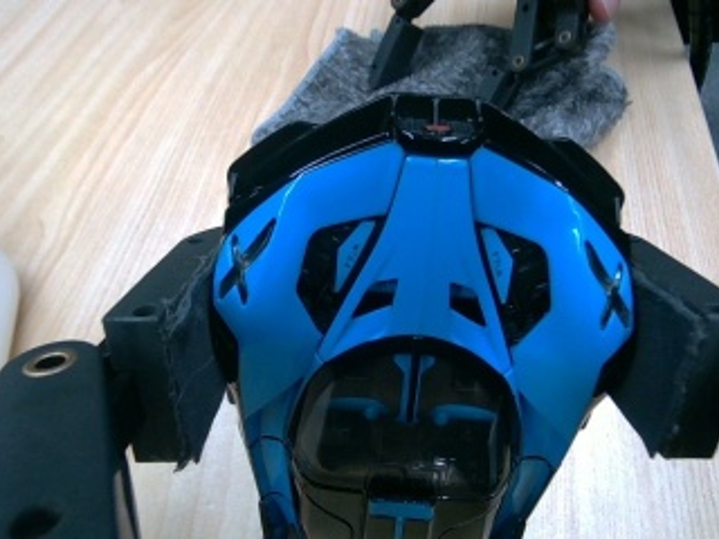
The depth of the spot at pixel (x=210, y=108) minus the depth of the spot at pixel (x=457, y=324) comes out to 0.233 m.
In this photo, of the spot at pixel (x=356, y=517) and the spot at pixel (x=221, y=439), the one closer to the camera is the spot at pixel (x=356, y=517).
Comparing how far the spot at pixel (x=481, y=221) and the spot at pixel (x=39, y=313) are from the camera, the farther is the spot at pixel (x=39, y=313).
